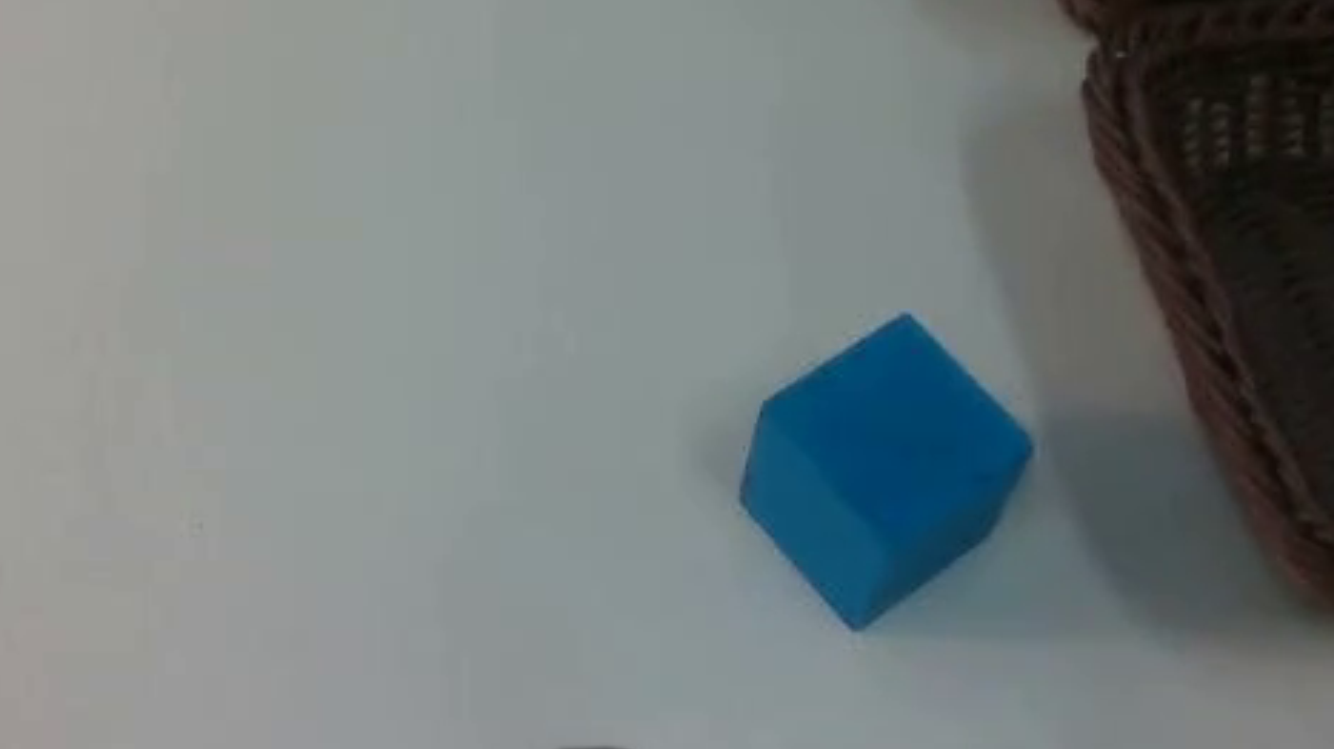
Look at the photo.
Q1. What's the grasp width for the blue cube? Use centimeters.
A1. around 6.7cm

